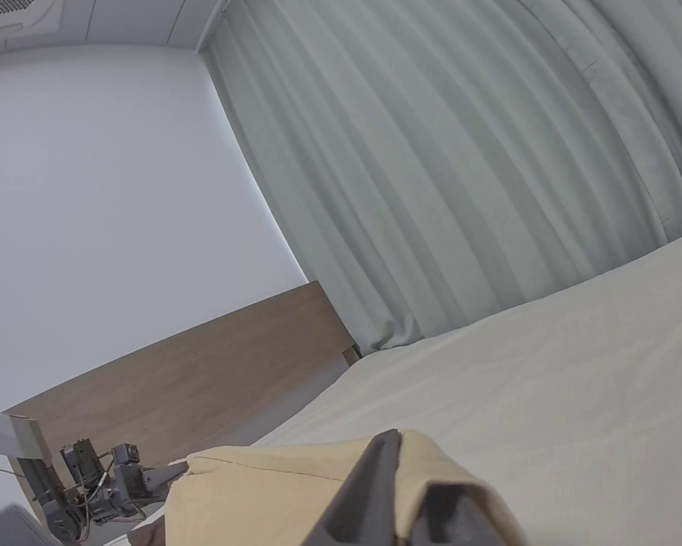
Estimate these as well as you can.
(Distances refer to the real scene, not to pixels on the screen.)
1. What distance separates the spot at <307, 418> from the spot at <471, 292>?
Just about 29.6 in.
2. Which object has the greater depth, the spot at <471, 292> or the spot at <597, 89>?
I think the spot at <471, 292>.
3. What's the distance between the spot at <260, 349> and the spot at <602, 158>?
Approximately 56.0 in.
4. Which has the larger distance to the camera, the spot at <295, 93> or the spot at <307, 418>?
The spot at <295, 93> is further.
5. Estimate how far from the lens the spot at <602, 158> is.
About 22.7 in from the camera.
